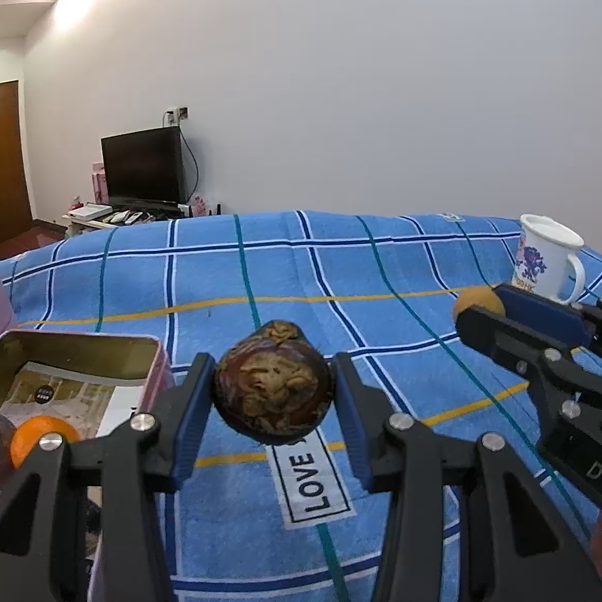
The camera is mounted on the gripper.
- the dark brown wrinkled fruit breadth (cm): 4.1
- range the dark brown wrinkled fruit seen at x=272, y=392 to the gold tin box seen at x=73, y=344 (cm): 17.7
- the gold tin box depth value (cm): 19.7
